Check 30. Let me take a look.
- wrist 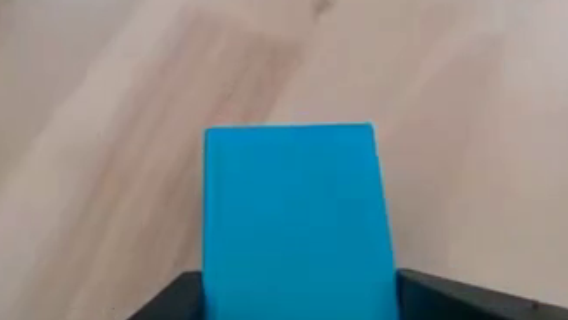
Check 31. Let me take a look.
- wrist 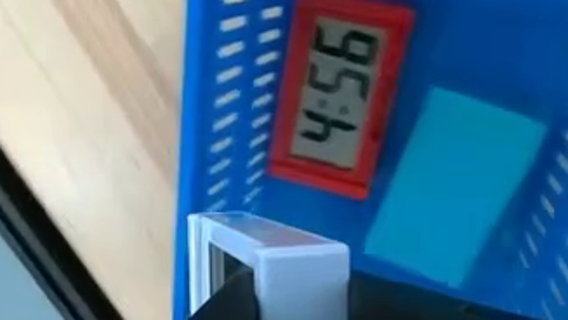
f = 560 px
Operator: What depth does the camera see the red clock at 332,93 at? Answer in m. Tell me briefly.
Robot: Maybe 0.185 m.
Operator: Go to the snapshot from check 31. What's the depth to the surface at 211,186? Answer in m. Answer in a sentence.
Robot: It's roughly 0.168 m from the lens.
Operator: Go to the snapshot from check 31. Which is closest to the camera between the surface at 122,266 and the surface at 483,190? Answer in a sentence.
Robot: The surface at 483,190 is closer to the camera.
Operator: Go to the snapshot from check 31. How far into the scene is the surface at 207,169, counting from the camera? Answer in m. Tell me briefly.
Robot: 0.163 m or so.
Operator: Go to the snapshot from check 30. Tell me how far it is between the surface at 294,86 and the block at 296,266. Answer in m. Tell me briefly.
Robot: approx 0.064 m
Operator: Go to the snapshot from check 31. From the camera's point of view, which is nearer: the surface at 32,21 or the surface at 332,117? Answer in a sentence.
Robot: The surface at 332,117 is closer to the camera.
